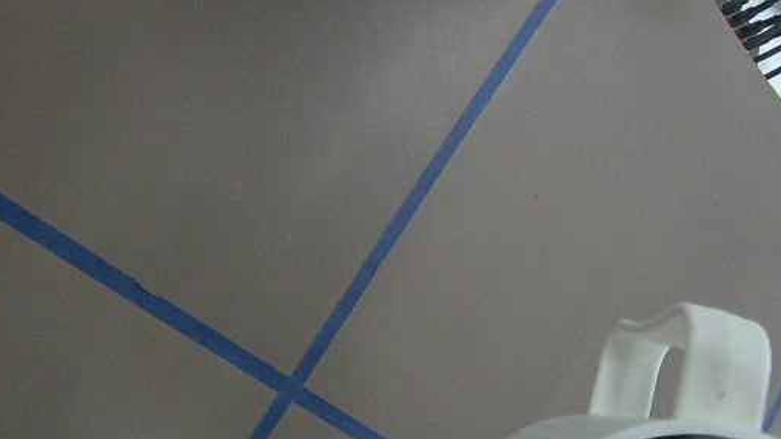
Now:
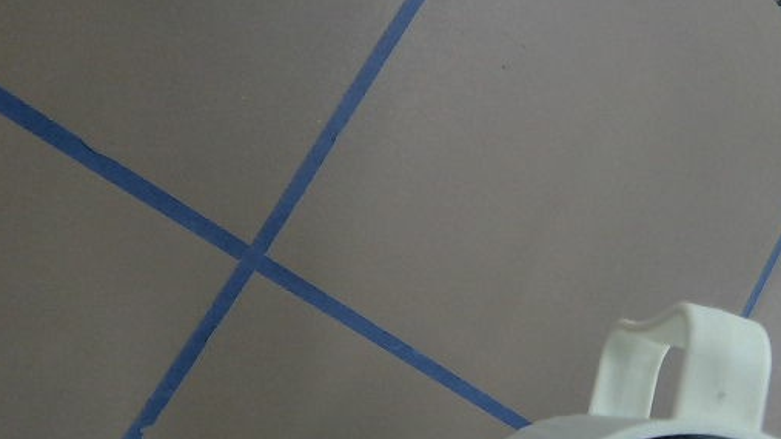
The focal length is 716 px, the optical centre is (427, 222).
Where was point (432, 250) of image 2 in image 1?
[462, 376]
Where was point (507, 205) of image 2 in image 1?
[536, 329]
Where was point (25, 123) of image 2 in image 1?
[84, 268]
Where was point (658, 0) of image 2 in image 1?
[686, 127]
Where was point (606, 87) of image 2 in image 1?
[634, 211]
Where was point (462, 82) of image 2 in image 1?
[497, 212]
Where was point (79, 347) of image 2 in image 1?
out of view
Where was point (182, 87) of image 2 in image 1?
[233, 227]
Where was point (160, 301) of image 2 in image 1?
[201, 434]
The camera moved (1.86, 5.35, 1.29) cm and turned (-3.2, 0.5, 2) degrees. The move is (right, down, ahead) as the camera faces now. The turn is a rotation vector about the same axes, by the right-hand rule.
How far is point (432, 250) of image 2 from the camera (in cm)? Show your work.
Same point in image 1: (462, 376)
Lens distortion: small
With the camera's turn undone = (462, 376) rotated by (3.2, -0.5, -2) degrees = (460, 333)
Parallax in y = 333 - 250 = 83 px
Pixels from centre = 333 - 222 = 111 px
Depth = (focal length * move down - pixels from centre * move ahead) / parallax = (716 * 5.35 - 111 * 1.29) / 83 = (3830.6 - 143.19) / 83 = 3687.41 / 83 = 44.4 cm
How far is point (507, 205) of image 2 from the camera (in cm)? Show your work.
Same point in image 1: (536, 329)
Lens distortion: small
With the camera's turn undone = (536, 329) rotated by (3.2, -0.5, -2) degrees = (532, 285)
Parallax in y = 285 - 205 = 80 px
Pixels from centre = 285 - 222 = 63 px
Depth = (focal length * move down - pixels from centre * move ahead) / parallax = (716 * 5.35 - 63 * 1.29) / 80 = (3830.6 - 81.27) / 80 = 3749.33 / 80 = 46.9 cm
